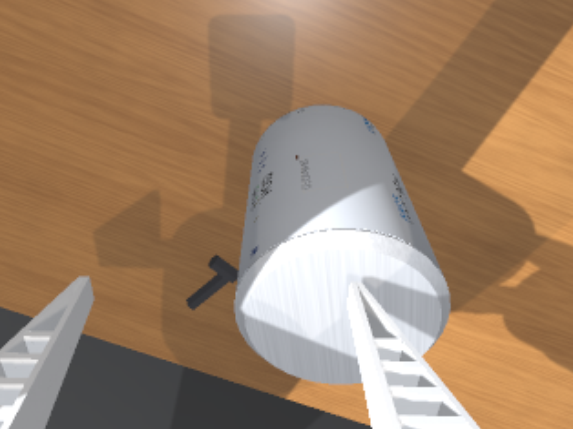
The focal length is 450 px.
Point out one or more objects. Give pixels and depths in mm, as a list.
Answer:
- can (329, 241): 141 mm
- hex key (214, 283): 292 mm

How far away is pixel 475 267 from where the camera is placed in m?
0.29

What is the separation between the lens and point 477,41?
21.0cm

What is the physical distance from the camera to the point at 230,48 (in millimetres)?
209

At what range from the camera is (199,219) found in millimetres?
272
